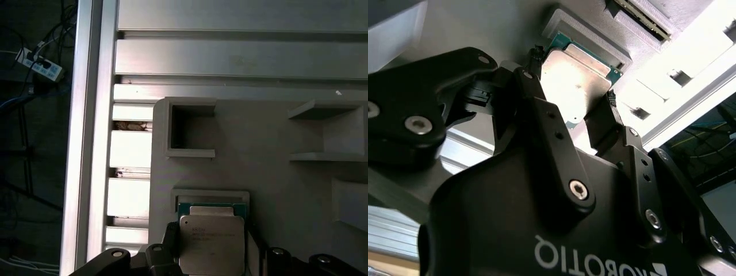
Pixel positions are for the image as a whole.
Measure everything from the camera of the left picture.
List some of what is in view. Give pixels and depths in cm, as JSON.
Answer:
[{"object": "cpu", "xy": [209, 231], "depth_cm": 14.4}]

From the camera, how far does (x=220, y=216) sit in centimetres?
14.7

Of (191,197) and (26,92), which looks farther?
(26,92)

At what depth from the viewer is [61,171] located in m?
1.041

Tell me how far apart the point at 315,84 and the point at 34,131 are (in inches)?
46.67

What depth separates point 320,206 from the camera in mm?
175

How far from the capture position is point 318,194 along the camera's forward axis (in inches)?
6.93

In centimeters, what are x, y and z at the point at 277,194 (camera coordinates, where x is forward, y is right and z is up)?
(17.8, 7.4, -4.1)

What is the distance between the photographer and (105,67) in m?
0.198

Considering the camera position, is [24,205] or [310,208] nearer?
[310,208]

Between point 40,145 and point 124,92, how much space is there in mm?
1055

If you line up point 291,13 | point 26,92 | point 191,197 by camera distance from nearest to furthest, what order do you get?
1. point 191,197
2. point 291,13
3. point 26,92

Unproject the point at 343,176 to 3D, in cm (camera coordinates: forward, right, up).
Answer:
(17.6, 12.5, -2.6)

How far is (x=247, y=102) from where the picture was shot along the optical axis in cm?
18.4

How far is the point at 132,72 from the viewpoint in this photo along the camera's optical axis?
197 millimetres

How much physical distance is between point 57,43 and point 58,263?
1.012 metres

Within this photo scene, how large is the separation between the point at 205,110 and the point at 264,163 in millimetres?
65

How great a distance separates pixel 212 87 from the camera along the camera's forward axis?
0.632 ft
